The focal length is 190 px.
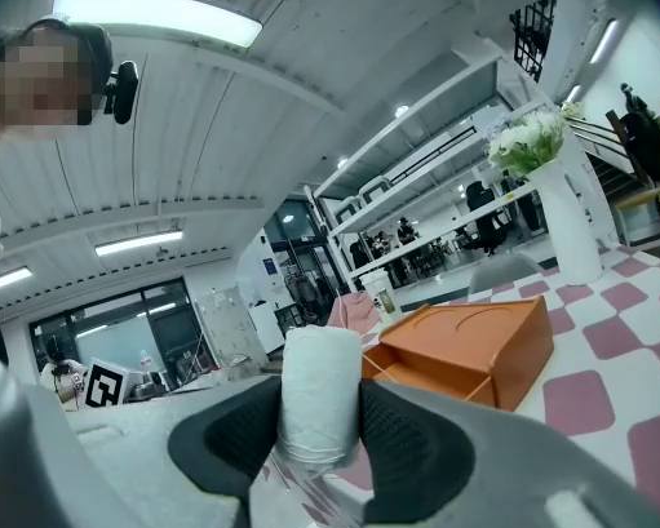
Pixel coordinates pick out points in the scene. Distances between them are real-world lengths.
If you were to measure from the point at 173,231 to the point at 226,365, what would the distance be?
251.7 cm

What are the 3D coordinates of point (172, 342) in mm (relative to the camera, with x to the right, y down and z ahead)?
(-3199, 1541, 3084)

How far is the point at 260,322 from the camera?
387.8cm

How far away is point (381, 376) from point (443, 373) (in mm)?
152

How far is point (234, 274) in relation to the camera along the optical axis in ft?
14.404

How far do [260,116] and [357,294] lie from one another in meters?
2.097

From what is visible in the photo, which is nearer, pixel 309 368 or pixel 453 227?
pixel 309 368

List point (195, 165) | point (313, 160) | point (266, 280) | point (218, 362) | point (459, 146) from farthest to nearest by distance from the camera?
point (266, 280) → point (218, 362) → point (313, 160) → point (195, 165) → point (459, 146)

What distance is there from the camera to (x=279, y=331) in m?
4.068

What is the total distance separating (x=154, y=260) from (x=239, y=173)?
2.625 metres

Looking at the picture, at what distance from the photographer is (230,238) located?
4.088m

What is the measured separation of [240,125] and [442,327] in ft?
8.014

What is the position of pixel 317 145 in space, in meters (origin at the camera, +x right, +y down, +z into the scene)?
(-0.159, -1.579, 2.408)

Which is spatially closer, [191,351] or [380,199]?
[380,199]

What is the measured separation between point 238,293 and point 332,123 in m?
3.525

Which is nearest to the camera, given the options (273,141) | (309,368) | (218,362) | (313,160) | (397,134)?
(309,368)

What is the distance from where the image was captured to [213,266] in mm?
4134

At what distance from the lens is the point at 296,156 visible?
2.619 m

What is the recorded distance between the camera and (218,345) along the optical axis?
10.430ft

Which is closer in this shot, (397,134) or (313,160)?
(397,134)

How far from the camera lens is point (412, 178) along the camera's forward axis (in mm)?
1296

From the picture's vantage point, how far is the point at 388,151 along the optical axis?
163.8 centimetres

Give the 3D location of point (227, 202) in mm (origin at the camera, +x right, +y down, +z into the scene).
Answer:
(-1561, -983, 2768)
